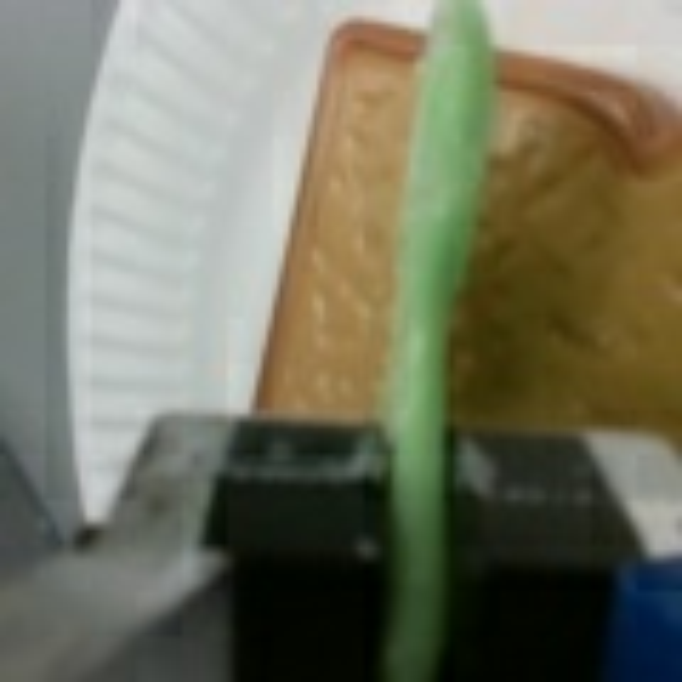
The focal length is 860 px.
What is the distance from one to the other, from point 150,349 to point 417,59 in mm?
88

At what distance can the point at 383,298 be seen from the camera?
127 mm

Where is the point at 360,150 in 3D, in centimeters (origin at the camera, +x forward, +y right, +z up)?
(12.7, -0.1, 3.2)

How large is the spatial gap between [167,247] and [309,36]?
1.99 inches

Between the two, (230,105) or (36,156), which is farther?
(36,156)

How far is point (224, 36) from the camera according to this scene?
154mm

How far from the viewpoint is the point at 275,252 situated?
0.540ft

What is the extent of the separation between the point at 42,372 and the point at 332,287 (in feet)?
0.449

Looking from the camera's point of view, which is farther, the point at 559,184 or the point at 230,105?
the point at 230,105

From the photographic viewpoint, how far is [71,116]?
0.223 meters

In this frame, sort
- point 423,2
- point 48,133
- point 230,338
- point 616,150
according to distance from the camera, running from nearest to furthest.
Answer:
1. point 616,150
2. point 423,2
3. point 230,338
4. point 48,133

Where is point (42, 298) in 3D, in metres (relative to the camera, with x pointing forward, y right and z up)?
(0.237, -0.089, 0.019)

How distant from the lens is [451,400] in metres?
0.120

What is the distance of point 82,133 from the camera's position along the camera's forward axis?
22.0 cm

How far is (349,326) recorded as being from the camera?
13.2 cm

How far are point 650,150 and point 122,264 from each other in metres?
0.113

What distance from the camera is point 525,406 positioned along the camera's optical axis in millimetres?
113
